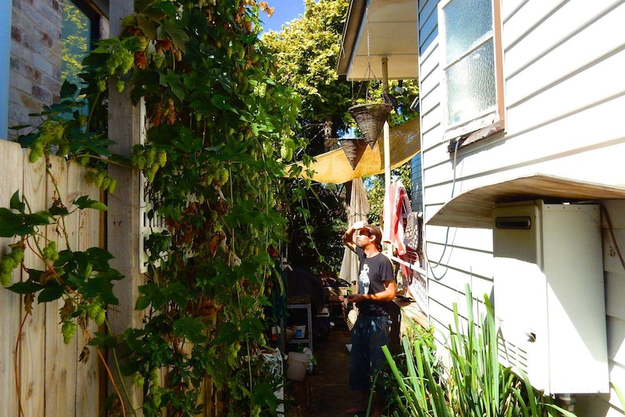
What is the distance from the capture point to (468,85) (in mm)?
3409

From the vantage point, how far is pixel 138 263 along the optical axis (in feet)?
5.64

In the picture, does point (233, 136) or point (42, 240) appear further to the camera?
point (233, 136)

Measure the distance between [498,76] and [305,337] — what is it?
4.79m

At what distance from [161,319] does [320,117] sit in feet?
43.0

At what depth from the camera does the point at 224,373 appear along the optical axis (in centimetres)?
203

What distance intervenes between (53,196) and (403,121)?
16.1 meters

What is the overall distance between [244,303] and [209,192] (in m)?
0.54

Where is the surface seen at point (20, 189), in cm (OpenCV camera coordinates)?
(-75, -5, 121)

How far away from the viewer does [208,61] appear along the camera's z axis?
2.03m

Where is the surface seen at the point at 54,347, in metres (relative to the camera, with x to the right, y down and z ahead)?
(-0.73, 0.40, 1.35)

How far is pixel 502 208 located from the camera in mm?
2184

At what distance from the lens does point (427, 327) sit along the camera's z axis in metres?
4.91

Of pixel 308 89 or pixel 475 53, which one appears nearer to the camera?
pixel 475 53

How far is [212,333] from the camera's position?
7.64ft

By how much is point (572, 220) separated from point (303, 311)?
208 inches

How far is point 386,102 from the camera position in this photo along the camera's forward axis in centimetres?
589

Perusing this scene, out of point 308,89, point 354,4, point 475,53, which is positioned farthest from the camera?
point 308,89

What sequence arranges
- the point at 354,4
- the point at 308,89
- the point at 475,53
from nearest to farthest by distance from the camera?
the point at 475,53 → the point at 354,4 → the point at 308,89

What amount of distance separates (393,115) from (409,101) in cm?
87

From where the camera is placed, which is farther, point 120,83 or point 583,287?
point 583,287

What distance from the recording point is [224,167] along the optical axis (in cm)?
208

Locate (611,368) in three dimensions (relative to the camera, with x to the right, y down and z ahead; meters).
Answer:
(1.16, 0.62, 1.87)
